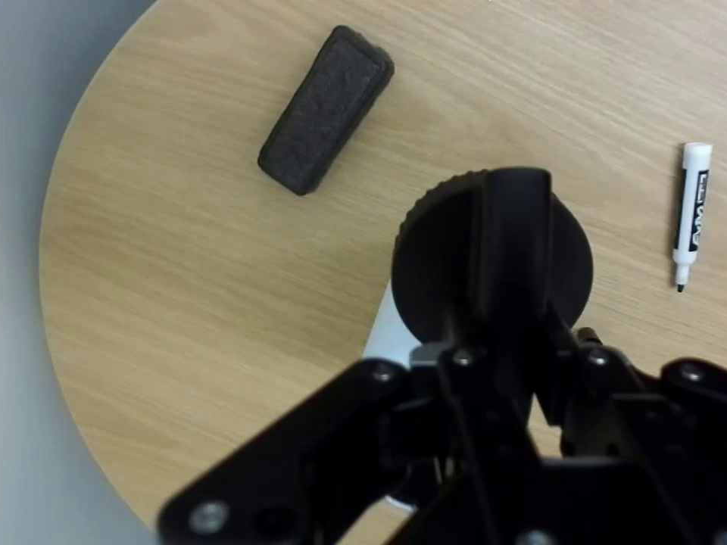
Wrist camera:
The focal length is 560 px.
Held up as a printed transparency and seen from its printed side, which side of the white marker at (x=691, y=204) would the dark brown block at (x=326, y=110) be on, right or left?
left

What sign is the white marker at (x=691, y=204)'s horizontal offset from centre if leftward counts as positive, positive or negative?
negative

